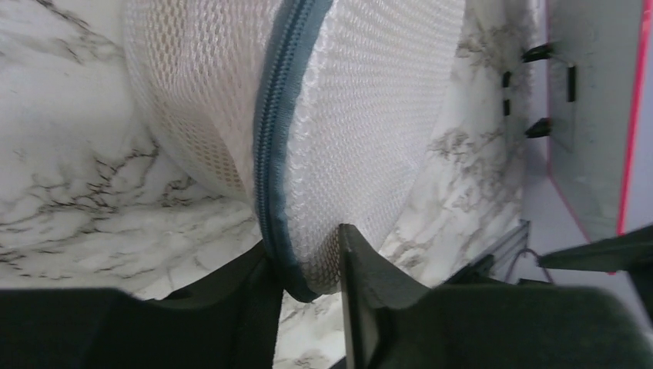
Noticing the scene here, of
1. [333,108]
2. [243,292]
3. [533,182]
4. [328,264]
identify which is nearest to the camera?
[243,292]

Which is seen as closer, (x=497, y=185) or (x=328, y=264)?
(x=328, y=264)

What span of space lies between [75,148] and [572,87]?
61.0 cm

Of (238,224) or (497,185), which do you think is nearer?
(238,224)

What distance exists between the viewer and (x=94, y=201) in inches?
6.56

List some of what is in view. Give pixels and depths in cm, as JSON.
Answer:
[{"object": "grey zip", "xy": [271, 146], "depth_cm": 9.1}]

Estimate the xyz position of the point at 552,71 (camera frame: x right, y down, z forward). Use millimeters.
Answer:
(389, -206, 576)

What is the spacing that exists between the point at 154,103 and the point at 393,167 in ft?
0.404

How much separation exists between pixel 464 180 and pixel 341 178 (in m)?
0.404

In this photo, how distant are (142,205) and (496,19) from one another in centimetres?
52.3

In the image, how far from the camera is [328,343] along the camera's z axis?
316 millimetres

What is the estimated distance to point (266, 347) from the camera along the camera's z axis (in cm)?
9.0

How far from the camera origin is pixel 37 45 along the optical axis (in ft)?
0.470

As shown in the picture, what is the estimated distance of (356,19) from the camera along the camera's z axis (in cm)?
10.6

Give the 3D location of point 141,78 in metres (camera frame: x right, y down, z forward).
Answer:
(-0.090, -0.053, 0.158)

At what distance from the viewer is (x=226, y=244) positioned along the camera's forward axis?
223mm

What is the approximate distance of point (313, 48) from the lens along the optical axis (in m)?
0.089

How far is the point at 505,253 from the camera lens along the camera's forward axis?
66.7 cm
